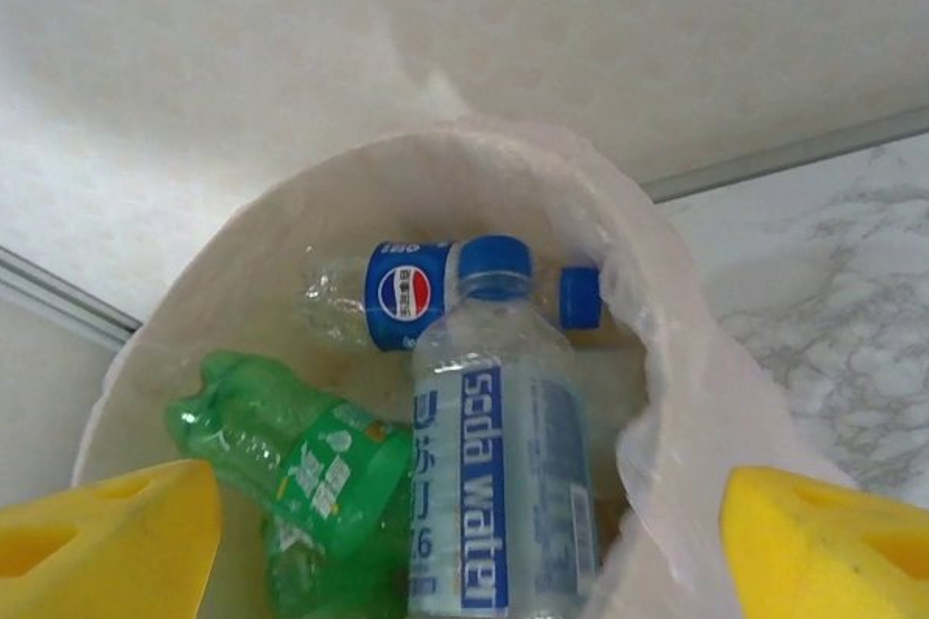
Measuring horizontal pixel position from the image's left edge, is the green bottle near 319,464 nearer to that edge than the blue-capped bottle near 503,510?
yes
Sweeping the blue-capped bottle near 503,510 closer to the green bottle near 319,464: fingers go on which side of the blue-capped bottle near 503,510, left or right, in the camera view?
right
